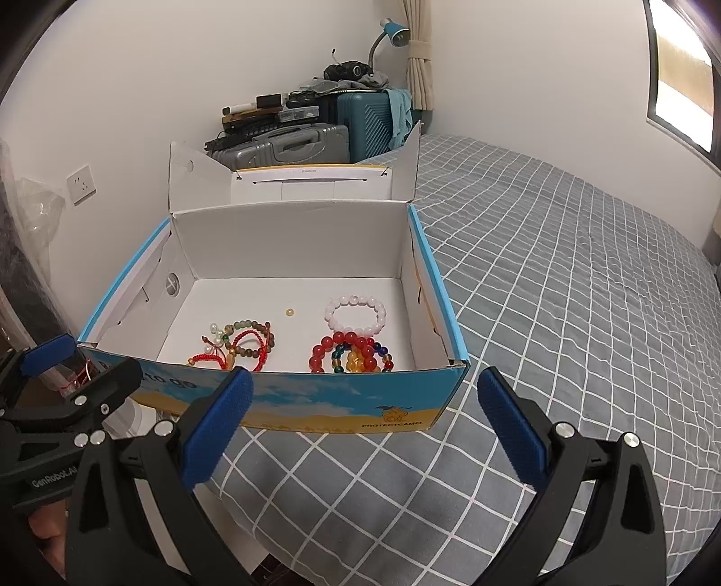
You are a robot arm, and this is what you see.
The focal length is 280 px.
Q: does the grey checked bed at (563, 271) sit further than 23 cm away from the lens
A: Yes.
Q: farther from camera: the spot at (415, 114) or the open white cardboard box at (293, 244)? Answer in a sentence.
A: The spot at (415, 114) is the more distant one.
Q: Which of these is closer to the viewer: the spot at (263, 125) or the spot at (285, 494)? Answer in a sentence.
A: The spot at (285, 494) is in front.
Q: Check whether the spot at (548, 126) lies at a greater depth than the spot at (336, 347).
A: Yes.
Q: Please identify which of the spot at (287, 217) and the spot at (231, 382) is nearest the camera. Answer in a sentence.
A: The spot at (231, 382) is closer.
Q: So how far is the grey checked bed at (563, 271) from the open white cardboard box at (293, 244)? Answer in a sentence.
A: My estimate is 49.9 cm.
